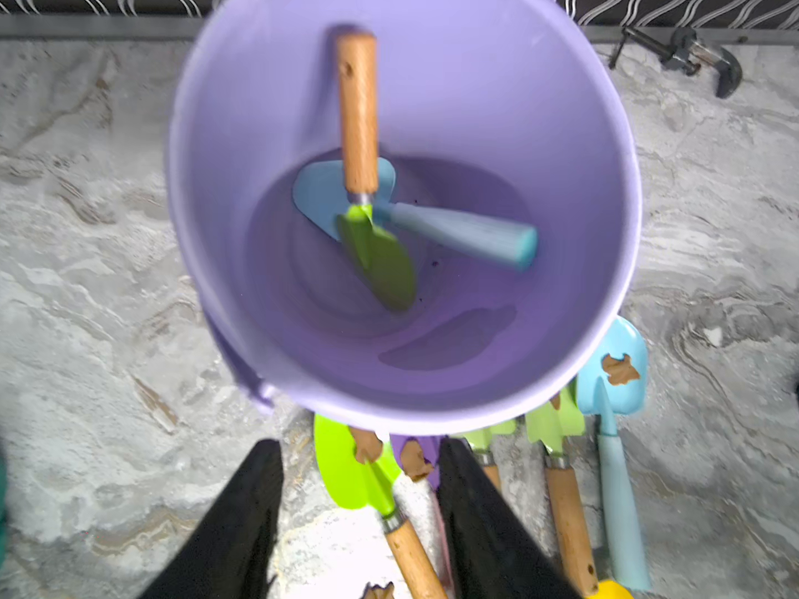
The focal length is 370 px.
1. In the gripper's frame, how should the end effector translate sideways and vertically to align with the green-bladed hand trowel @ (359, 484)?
0.004 metres to the left and 0.197 metres down
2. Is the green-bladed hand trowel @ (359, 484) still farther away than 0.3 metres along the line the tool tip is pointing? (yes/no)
no
